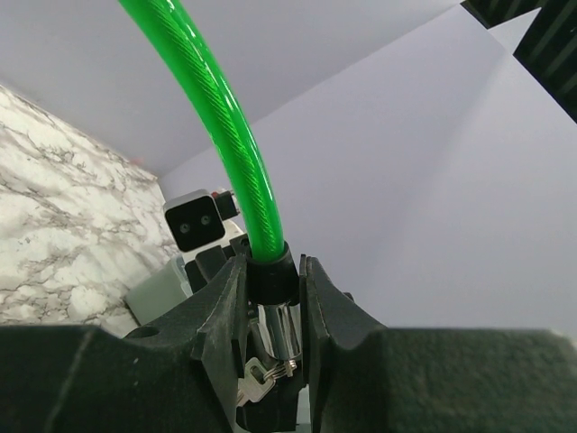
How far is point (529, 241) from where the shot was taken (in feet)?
2.489

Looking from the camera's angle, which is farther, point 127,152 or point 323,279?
point 127,152

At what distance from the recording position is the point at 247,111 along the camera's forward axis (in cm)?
90.2

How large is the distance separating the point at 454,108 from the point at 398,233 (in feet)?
1.107

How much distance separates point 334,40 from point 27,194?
2.280ft

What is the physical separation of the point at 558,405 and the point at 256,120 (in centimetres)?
97.5

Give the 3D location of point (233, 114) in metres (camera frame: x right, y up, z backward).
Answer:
(-0.017, 0.032, -0.106)

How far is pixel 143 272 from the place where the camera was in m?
0.661

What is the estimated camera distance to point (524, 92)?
82.6 cm

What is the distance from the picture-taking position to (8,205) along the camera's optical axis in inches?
17.49

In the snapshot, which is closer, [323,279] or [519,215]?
[323,279]

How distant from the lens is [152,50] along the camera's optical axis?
631mm

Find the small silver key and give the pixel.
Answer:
[257, 380]

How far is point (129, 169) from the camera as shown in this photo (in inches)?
32.99

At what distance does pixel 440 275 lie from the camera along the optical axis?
2.574ft

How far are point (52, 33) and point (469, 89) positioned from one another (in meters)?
0.861

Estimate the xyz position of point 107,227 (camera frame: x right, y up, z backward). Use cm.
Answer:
(-32.8, -1.2, -62.6)

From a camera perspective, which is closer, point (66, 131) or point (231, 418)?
point (231, 418)
